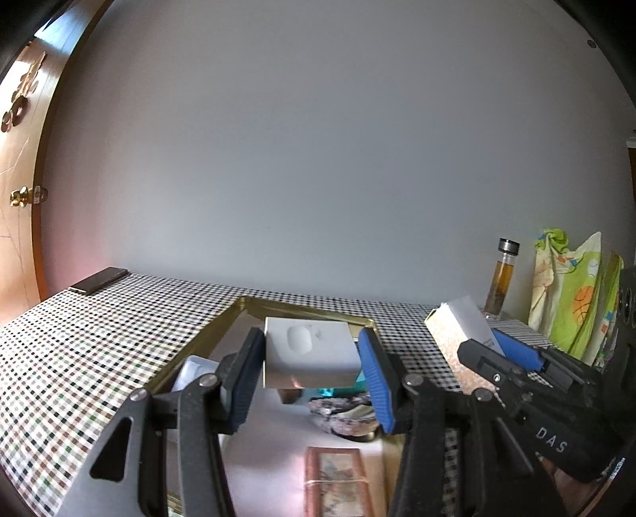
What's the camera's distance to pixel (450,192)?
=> 515 millimeters
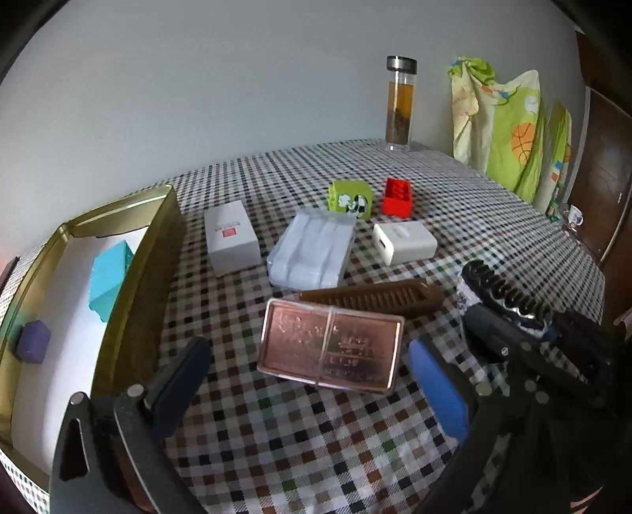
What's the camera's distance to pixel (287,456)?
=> 95 millimeters
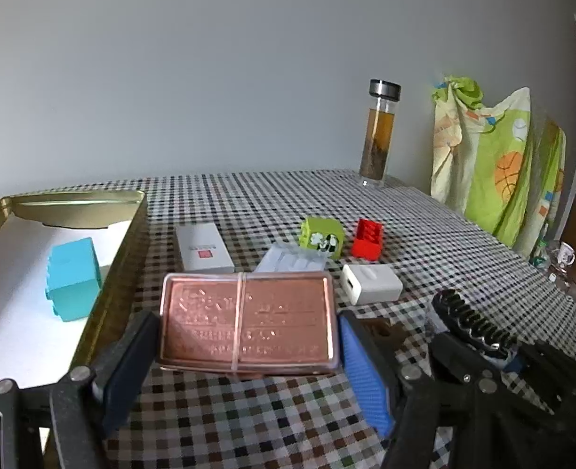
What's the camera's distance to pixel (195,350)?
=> 99 millimeters
